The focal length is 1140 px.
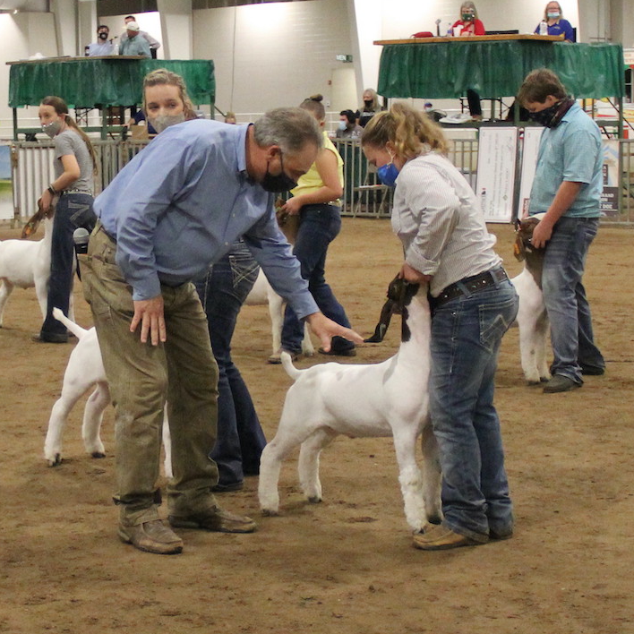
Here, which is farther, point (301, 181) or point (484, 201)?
point (484, 201)

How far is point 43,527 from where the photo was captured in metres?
4.80

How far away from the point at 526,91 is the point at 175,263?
11.5ft

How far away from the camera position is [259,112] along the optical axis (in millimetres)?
33745

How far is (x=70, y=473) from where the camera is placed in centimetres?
561

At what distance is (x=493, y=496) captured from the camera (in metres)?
4.54

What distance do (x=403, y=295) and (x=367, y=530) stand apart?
3.41 ft

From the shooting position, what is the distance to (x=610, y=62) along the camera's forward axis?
1948cm

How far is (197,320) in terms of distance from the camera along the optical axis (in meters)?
4.48

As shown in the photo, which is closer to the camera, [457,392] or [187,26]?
[457,392]

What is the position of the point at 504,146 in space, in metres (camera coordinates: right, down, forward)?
(2.80, -2.55, 16.99)

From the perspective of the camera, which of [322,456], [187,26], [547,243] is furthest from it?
[187,26]

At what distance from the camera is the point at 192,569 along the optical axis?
14.0 feet

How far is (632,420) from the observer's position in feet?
21.4

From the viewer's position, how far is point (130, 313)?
4.23 m

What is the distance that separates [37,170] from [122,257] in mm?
15254

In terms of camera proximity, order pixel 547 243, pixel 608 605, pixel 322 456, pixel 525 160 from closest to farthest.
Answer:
pixel 608 605 < pixel 322 456 < pixel 547 243 < pixel 525 160

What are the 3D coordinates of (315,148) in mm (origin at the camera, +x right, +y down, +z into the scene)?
(-5, -603, 4063)

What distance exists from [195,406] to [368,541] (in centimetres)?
88

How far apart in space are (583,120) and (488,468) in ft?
10.3

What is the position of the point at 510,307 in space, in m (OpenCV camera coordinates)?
(0.75, -0.04, 4.37)

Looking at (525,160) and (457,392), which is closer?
(457,392)

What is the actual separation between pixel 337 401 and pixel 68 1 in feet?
106
